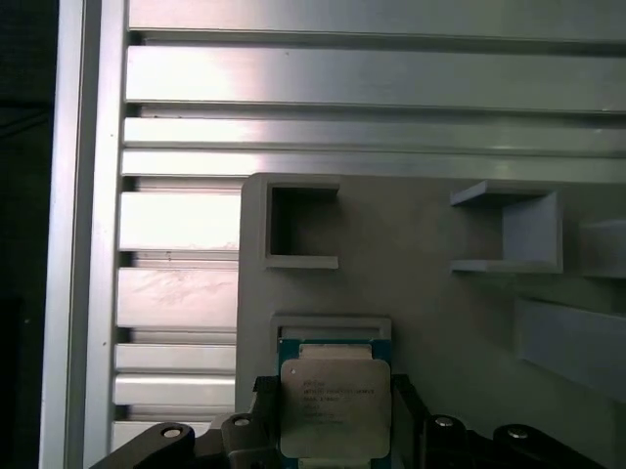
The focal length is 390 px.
the grey fixture plate at x=430, y=323 observed depth: 19.6 cm
the cpu at x=335, y=411 camera depth: 14.7 cm
camera depth of the surface at x=71, y=435: 19.7 cm
the surface at x=575, y=392 camera depth: 19.6 cm
nearer item, the surface at x=354, y=147 vs the surface at x=24, y=99: the surface at x=354, y=147
the surface at x=111, y=328 z distance from camera: 20.0 cm
the surface at x=434, y=397 camera distance: 19.4 cm
